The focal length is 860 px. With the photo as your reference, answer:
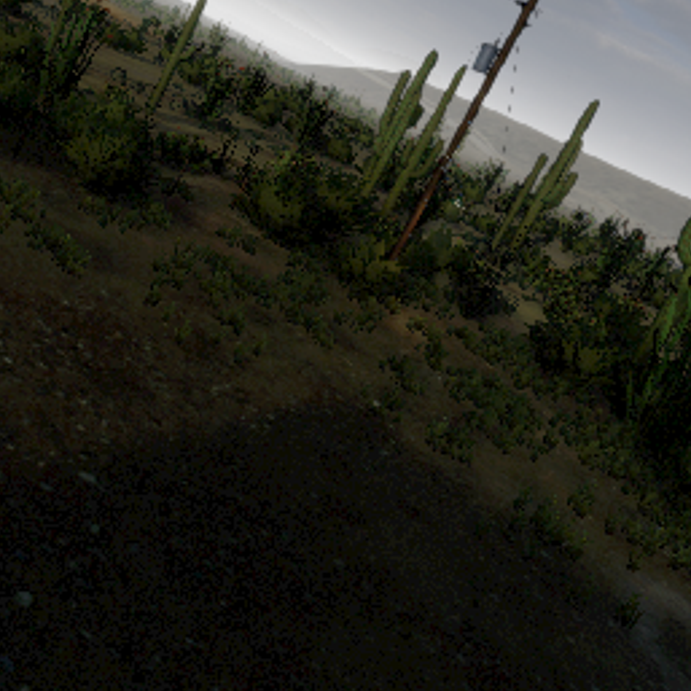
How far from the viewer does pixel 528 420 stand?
1915 cm

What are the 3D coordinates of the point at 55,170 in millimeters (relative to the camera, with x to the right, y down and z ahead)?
(-6060, -3566, 17160)

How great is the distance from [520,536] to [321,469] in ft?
10.9

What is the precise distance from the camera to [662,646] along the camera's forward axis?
42.7 ft

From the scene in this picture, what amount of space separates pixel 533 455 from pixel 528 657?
7162 mm

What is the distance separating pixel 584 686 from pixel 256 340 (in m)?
6.80

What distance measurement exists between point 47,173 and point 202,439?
28.5 ft

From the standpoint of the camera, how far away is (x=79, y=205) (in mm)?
15371

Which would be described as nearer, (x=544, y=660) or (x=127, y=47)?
(x=544, y=660)

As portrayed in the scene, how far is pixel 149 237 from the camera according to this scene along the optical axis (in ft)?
54.6

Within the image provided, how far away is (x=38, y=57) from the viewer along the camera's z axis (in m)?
26.8

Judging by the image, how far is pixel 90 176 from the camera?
1614cm

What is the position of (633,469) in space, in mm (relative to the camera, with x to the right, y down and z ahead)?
(5533, 2214, 19786)

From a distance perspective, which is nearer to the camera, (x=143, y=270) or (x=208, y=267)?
(x=143, y=270)

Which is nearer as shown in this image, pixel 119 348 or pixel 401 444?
pixel 119 348

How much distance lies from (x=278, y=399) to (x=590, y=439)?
8.70 m

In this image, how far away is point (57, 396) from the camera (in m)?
9.38

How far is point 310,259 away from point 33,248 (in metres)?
10.2

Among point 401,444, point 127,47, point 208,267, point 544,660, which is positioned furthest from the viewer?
point 127,47

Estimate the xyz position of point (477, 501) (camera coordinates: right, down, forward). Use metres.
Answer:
(1.77, 2.10, 13.92)

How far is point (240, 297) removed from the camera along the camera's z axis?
16.6m

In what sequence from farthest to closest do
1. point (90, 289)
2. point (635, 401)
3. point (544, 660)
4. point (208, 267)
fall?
point (635, 401), point (208, 267), point (90, 289), point (544, 660)

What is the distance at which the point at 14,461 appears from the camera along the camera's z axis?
784 cm
